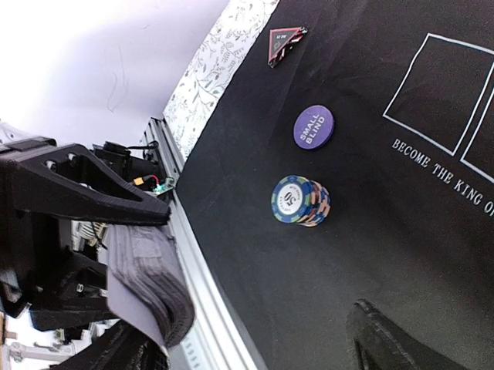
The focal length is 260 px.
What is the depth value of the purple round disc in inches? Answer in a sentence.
The camera depth at the purple round disc is 9.8 inches.

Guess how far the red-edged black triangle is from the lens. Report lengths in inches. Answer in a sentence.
The estimated depth of the red-edged black triangle from the camera is 12.0 inches.

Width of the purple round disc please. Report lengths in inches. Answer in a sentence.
Edge to edge, the purple round disc spans 1.9 inches.

